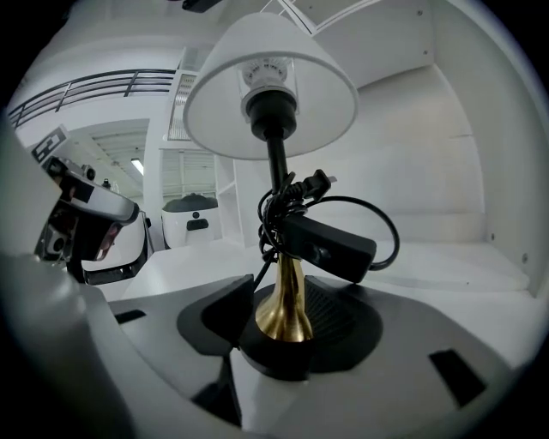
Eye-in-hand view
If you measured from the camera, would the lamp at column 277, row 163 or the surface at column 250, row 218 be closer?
the lamp at column 277, row 163
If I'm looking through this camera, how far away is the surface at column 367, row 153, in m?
0.317m
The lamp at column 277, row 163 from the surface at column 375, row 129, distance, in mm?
393mm
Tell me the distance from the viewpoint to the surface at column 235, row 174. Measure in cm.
45.1cm
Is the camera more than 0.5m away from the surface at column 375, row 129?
no
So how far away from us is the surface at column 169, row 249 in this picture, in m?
0.512m
